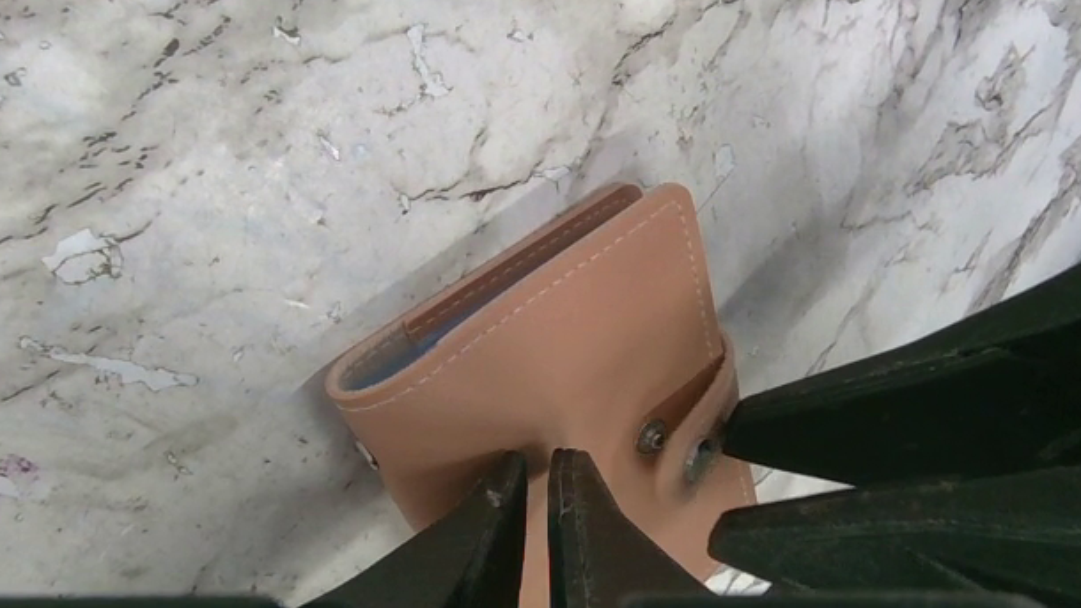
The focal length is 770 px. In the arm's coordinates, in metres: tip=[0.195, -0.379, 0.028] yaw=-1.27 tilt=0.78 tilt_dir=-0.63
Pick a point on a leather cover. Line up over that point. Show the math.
Leather cover: pixel (566, 350)
Going straight down, the gripper lands at: (486, 428)
Gap right in the image ≈ 0.007 m
Gap up in the image ≈ 0.023 m
Image right, in the arm's axes = (cos(yaw), sin(yaw)) = (cos(-1.27), sin(-1.27)) = (0.296, -0.955)
Image up, in the arm's axes = (-sin(yaw), cos(yaw)) = (0.955, 0.296)
Move = gap right × image right + gap up × image up = 0.007 × (0.296, -0.955) + 0.023 × (0.955, 0.296) = (0.024, 0.000) m
Goal = tip + move = (0.195, -0.379) + (0.024, 0.000) = (0.219, -0.379) m
Length of the move = √(0.024² + 0.000²) = 0.024 m
Lined up before the move (within 0.02 m)? 0.024 ≥ 0.02, so no
